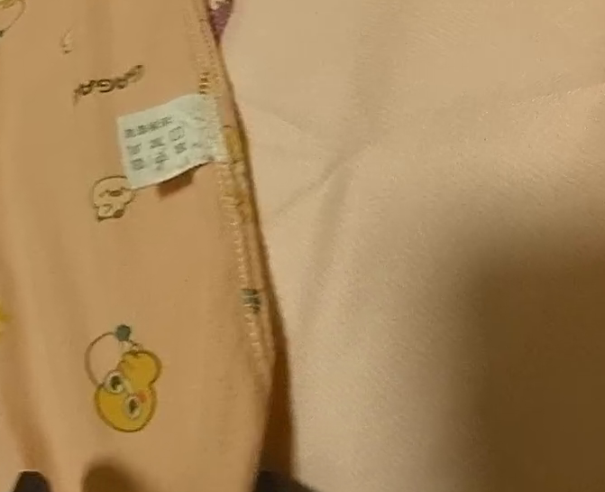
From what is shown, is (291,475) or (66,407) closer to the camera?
(291,475)

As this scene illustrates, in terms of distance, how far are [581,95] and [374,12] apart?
0.170 ft

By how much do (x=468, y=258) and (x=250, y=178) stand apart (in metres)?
0.053

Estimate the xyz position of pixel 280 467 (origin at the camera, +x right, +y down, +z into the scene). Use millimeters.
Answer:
(-3, 44, 106)

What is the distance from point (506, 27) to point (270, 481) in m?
0.108

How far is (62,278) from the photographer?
141mm

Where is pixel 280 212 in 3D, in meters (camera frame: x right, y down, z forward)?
(-0.005, -0.007, 0.122)

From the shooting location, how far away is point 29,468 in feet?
0.420

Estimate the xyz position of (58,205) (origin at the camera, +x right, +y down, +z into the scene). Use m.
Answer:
(-0.070, -0.013, 0.150)

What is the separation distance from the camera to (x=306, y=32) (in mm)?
133

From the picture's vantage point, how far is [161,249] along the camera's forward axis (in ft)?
0.420

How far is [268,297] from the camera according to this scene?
0.386ft

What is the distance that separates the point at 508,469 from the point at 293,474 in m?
0.043

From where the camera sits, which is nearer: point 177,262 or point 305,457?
point 305,457

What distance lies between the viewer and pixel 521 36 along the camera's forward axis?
0.359 feet

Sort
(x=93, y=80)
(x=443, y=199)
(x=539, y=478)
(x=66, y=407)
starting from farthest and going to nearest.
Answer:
1. (x=93, y=80)
2. (x=66, y=407)
3. (x=443, y=199)
4. (x=539, y=478)

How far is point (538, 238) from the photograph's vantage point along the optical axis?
98 mm

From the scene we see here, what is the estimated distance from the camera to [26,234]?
153mm

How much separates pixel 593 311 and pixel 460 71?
0.055 meters

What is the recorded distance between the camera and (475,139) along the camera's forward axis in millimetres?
108

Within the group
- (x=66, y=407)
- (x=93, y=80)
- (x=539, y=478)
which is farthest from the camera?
(x=93, y=80)

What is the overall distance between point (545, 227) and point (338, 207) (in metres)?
0.043

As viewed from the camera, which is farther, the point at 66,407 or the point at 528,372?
the point at 66,407
